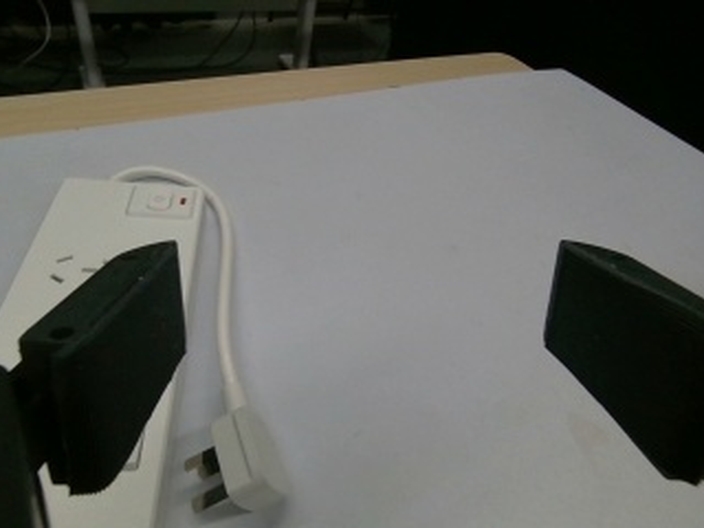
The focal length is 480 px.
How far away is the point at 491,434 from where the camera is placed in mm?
251

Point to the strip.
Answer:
(104, 221)

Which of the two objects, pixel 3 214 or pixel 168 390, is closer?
pixel 168 390

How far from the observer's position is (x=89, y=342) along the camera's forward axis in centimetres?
6.7

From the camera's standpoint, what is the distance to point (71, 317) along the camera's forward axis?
0.232 feet

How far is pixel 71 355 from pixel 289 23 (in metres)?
2.462

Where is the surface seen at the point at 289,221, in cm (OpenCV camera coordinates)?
(-4.4, -3.0, 33.4)

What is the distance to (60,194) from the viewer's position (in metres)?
0.277

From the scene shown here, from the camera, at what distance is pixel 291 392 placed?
0.245m

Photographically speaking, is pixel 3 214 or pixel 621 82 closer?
pixel 3 214

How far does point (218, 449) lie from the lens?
0.188m

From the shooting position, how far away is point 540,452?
0.817ft

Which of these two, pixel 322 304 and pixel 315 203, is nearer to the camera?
pixel 322 304

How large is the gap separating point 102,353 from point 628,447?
0.920 feet

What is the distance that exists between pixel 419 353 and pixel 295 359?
0.072m

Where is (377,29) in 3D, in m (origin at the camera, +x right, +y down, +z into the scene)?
(0.122, -1.147, 2.337)

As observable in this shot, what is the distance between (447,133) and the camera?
0.463 meters

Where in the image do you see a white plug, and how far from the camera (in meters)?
(234, 467), 0.182 meters

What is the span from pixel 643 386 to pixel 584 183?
1.347 feet
